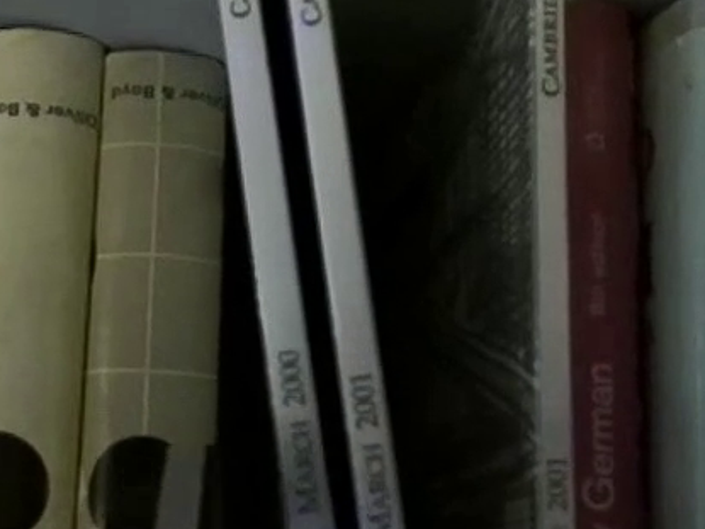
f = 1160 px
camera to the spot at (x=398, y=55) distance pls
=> 25 cm.
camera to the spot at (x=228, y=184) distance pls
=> 27 cm.
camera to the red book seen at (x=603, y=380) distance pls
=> 21 cm.
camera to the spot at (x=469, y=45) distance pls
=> 23 cm.
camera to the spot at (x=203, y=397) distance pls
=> 24 cm.
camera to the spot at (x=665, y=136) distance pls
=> 22 cm.
